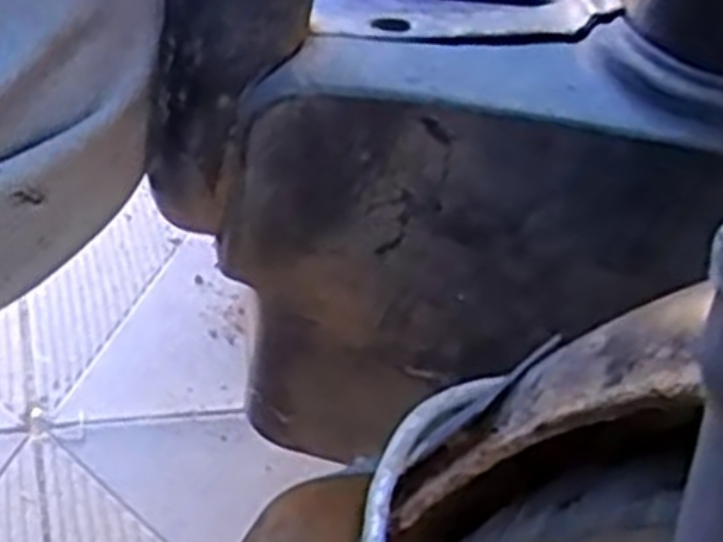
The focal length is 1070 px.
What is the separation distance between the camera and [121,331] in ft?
2.447

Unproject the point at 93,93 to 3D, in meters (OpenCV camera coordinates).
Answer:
(-0.081, -0.054, 0.314)

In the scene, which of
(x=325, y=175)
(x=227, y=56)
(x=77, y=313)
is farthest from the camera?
(x=77, y=313)

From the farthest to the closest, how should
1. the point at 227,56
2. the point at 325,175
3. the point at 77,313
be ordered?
the point at 77,313, the point at 325,175, the point at 227,56

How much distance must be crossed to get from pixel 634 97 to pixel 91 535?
0.409m

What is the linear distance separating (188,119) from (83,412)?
15.82 inches

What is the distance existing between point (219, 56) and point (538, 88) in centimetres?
8.5

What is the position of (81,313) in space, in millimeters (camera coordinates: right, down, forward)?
(-204, 31, 760)

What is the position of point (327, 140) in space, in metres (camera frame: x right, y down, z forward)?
(-0.010, -0.036, 0.300)

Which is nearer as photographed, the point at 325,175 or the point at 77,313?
the point at 325,175

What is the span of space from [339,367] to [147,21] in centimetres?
15.3

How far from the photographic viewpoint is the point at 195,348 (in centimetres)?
74.3

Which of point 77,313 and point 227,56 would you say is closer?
point 227,56

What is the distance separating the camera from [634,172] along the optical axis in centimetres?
28.9

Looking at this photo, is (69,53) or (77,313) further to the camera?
(77,313)

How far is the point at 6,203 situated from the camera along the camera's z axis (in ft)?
1.137

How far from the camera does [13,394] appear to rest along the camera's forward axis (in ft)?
2.195

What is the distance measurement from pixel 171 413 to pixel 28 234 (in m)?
0.331

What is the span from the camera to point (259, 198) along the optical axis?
0.310 m

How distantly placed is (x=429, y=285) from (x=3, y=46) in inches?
5.85

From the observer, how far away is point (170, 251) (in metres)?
0.845

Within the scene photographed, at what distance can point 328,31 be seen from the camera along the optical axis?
0.305 meters

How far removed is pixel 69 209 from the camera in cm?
35.3
